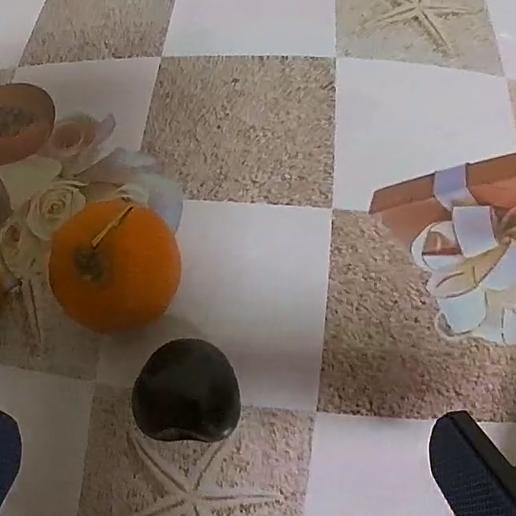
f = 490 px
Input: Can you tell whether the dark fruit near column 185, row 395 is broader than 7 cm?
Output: no
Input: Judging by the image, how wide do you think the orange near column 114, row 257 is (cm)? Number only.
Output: 3.6
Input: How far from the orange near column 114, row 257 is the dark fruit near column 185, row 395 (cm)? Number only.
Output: 3.8
